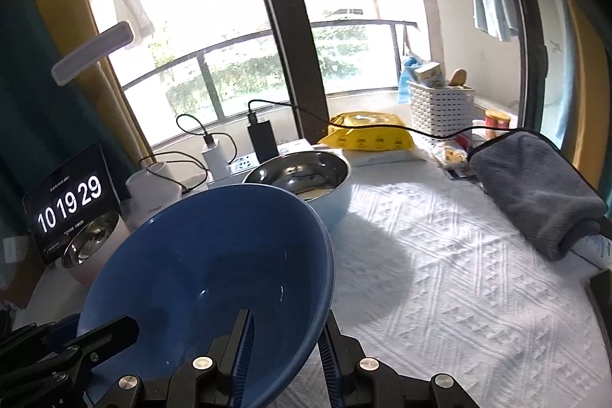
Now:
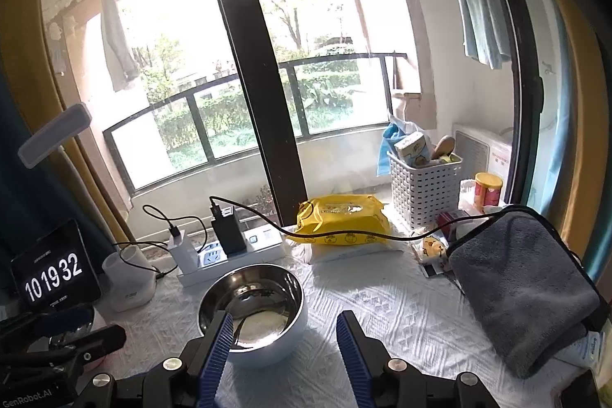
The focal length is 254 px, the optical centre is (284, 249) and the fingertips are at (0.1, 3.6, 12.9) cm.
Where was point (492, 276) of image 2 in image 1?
[510, 177]
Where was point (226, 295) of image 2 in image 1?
[269, 179]
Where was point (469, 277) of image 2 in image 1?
[490, 176]
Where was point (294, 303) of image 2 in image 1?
[337, 180]
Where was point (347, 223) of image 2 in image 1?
[376, 129]
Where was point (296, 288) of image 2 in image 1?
[340, 167]
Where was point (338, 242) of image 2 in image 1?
[368, 146]
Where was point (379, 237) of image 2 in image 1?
[406, 142]
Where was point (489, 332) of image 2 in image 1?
[515, 219]
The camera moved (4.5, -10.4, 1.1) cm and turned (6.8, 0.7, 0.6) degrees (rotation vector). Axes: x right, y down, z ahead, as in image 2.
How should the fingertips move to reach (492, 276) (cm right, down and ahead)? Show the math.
Same point in image 1: (510, 177)
Lens distortion: too large to triangulate
Estimated depth: about 22.8 cm
Right of the camera: about 25.0 cm
Down from the camera: about 3.3 cm
From the fingertips = (right, down, depth) - fingertips = (25.0, 3.3, 22.8) - (0.1, 3.6, 12.9) = (24.9, -0.3, 9.9) cm
Is that point where the fingertips would close? no
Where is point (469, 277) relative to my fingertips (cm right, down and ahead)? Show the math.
Same point in image 1: (490, 176)
Lens distortion: too large to triangulate
Estimated depth: about 24.5 cm
Right of the camera: about 22.4 cm
Down from the camera: about 3.4 cm
From the fingertips = (right, down, depth) - fingertips = (22.4, 3.4, 24.5) - (0.1, 3.6, 12.9) = (22.3, -0.2, 11.6) cm
Is that point where the fingertips would close? no
